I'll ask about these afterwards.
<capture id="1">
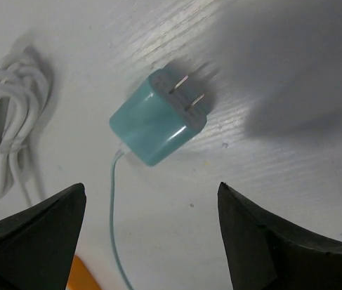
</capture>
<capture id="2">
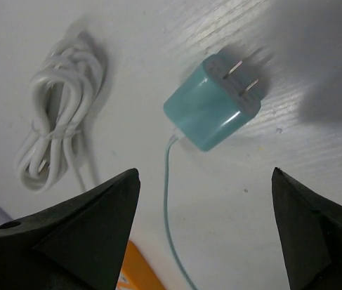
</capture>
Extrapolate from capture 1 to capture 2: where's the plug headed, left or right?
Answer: right
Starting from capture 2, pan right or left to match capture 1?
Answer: right
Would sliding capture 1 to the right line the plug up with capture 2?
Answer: yes
